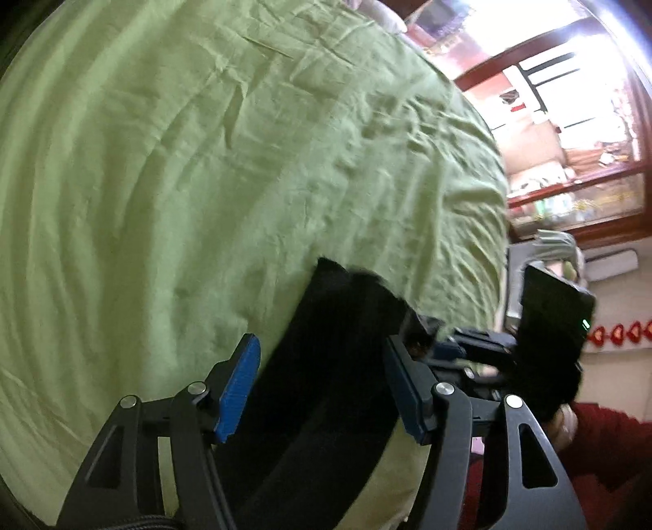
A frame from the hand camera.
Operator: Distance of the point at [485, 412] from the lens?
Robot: 6.2 centimeters
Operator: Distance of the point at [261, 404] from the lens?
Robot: 14.4 centimeters
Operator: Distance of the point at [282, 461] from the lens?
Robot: 14.2 centimeters
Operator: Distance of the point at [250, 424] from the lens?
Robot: 13.9 centimeters
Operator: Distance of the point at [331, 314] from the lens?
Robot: 16.7 centimeters
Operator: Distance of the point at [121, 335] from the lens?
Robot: 10.7 centimeters
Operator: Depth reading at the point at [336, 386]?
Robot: 16.1 centimeters
